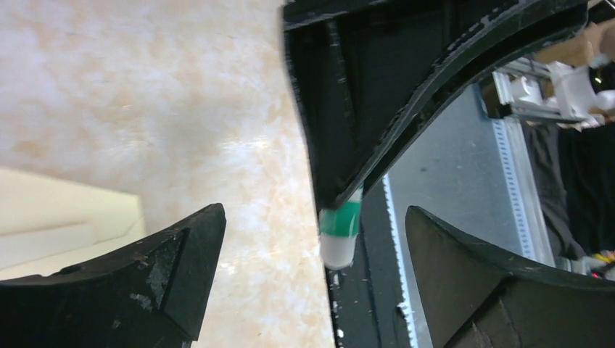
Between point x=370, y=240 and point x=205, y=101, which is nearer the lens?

point x=205, y=101

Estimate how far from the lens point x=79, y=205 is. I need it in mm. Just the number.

273

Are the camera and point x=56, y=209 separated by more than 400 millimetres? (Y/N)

N

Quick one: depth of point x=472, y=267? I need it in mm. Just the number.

85

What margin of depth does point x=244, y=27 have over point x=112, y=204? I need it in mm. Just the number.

115

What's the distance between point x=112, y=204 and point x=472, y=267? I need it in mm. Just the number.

304

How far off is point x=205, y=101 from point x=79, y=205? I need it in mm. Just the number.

161

